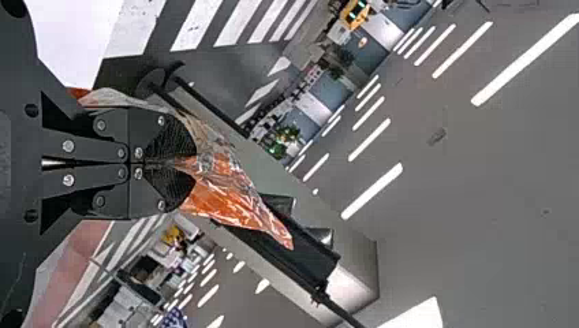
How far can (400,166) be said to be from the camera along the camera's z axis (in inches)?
163.87

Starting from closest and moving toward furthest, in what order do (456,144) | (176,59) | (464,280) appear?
(464,280) < (176,59) < (456,144)

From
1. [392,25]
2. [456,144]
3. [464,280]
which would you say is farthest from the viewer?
[392,25]

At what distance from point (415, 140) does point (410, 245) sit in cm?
206.7

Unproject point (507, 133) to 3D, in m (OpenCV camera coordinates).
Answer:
(2.005, -0.271, 2.704)

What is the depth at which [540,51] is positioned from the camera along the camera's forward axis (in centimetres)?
317.2

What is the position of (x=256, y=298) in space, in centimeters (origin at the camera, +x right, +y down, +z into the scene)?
(-64.3, 260.4, 564.8)

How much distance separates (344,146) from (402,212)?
16.087 feet

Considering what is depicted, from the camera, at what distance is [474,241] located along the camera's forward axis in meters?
2.159

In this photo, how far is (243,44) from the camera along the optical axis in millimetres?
3731

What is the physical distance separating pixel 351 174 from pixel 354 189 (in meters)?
0.772

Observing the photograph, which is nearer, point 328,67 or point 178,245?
point 178,245

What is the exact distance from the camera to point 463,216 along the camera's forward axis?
95.83 inches

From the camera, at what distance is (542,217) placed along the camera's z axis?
72.48 inches

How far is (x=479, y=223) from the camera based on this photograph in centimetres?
223.4

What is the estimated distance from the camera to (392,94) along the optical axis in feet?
24.834

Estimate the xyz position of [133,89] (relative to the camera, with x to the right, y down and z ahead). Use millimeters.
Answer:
(-1213, -568, 2282)

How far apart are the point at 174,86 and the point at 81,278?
14.842ft

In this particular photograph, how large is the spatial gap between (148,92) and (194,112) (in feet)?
2.129

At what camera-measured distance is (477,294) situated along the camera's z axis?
1844 millimetres

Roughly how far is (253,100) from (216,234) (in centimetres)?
522.4

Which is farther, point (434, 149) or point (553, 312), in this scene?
point (434, 149)

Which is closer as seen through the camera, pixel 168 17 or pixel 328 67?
pixel 168 17
